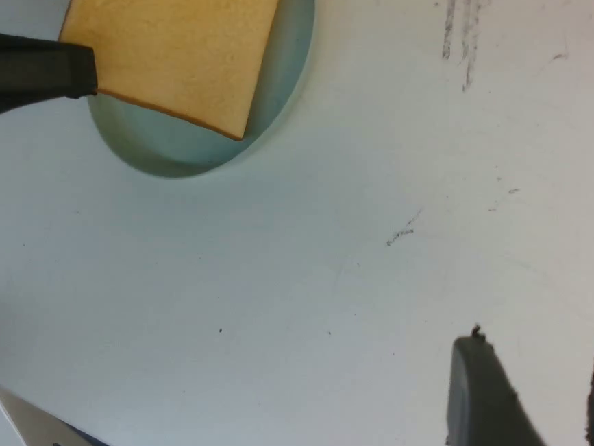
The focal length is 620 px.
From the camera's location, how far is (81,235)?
46.9 centimetres

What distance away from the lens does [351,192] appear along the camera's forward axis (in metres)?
0.37

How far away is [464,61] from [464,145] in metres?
0.05

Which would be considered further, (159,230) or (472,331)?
(159,230)

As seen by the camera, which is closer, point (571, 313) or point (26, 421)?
point (571, 313)

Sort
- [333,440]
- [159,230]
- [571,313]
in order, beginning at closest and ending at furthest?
[571,313] → [333,440] → [159,230]

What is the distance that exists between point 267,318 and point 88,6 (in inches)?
8.20

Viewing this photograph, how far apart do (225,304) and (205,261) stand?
1.31 inches

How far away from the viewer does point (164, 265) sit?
16.87 inches

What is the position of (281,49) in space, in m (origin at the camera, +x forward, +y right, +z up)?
(0.403, -0.010, 0.112)

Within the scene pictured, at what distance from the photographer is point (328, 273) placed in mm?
368

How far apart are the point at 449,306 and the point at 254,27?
0.663ft

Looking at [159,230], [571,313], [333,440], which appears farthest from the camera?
[159,230]

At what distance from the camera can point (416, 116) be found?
358mm

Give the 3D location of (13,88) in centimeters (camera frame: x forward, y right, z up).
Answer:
(30.3, -13.7, 6.5)

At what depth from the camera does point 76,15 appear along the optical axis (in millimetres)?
354

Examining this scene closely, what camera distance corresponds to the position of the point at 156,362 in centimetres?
41.8

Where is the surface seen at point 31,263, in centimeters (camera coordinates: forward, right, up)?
(49.0, -20.8, -3.2)

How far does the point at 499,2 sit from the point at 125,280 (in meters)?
0.30

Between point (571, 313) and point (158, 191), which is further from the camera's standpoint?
point (158, 191)

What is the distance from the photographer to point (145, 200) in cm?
44.4

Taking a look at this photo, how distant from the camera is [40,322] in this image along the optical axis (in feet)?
1.56

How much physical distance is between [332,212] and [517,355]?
131 millimetres
